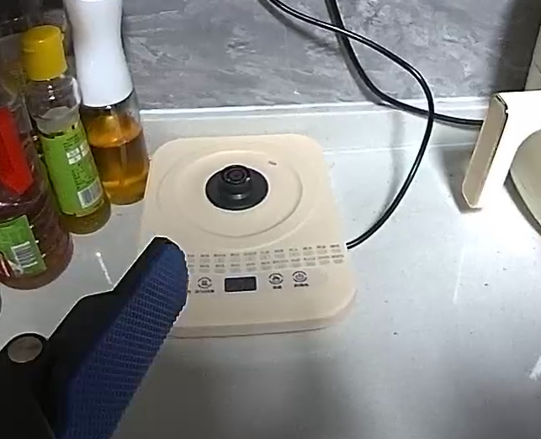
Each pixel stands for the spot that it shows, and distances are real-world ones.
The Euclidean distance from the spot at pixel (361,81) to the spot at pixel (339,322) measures 253 mm.
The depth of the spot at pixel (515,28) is 470 mm.
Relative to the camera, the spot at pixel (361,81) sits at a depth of 509 mm.
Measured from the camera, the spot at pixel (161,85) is 502 mm away.
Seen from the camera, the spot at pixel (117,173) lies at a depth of 473 mm.
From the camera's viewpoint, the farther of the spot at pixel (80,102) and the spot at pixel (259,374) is the spot at pixel (80,102).
